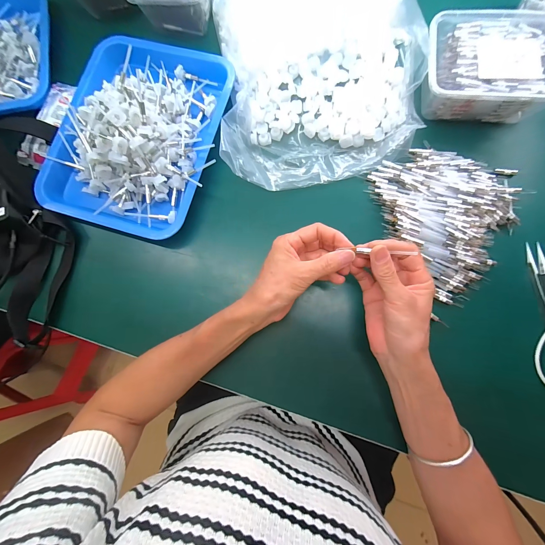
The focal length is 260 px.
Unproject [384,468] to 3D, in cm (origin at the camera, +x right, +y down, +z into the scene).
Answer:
(18.3, 31.8, 42.0)

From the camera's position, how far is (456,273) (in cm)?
32.2

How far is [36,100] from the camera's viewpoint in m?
0.403

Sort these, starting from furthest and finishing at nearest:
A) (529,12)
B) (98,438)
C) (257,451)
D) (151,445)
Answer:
(151,445) > (529,12) > (257,451) > (98,438)

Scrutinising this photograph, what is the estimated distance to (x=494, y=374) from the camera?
0.314 metres

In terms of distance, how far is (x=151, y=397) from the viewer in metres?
0.282

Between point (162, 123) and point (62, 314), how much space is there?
299 millimetres

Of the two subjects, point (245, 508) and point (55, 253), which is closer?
point (245, 508)

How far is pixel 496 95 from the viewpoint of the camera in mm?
307

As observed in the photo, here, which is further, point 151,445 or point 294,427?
point 151,445

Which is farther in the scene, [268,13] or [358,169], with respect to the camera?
[268,13]

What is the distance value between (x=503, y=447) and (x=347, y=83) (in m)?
0.509

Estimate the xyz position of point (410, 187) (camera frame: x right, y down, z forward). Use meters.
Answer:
(0.182, -0.112, 0.341)

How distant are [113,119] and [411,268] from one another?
1.238ft

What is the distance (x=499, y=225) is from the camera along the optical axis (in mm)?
331

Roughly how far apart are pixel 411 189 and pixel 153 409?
1.366ft

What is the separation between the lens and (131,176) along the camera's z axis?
356 millimetres

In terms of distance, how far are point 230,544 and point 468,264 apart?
0.363 metres

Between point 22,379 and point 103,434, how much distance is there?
108.5 cm

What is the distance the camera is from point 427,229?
32.1 centimetres

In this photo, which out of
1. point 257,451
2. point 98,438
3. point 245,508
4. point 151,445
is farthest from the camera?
point 151,445

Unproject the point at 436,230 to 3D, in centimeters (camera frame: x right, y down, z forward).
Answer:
(20.2, -5.1, 31.9)

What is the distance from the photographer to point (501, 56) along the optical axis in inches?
12.46
